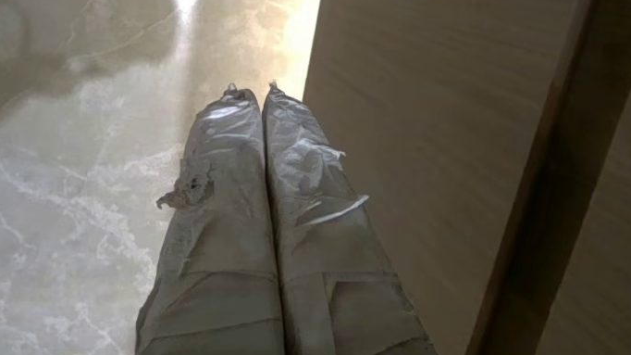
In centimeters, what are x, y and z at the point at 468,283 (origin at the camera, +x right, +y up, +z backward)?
(6.3, -4.5, -27.4)

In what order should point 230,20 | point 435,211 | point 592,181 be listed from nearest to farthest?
1. point 592,181
2. point 435,211
3. point 230,20

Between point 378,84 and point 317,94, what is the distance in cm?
10.4

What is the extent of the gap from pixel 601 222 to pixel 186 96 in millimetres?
529

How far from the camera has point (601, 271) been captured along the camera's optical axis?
8.41 inches

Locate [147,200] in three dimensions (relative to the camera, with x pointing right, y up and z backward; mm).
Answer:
(-205, -29, -707)

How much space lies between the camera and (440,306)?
11.53 inches

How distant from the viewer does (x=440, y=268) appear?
0.294 m

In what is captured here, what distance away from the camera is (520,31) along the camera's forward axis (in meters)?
0.250

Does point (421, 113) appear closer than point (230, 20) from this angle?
Yes

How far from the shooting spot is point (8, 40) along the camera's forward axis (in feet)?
1.927

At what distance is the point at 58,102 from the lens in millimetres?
629

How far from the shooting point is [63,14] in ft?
1.955

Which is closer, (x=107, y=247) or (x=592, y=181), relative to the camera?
(x=592, y=181)

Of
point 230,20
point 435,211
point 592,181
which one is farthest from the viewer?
point 230,20

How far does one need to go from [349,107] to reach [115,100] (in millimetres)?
350

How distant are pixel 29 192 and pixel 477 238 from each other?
21.96 inches

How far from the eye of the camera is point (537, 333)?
23.9cm

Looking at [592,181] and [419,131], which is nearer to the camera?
[592,181]

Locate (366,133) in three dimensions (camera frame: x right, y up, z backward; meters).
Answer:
(0.029, 0.028, -0.378)

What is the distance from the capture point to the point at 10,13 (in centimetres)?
57.8

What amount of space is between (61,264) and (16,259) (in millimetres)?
55

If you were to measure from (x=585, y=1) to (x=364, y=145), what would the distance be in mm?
173
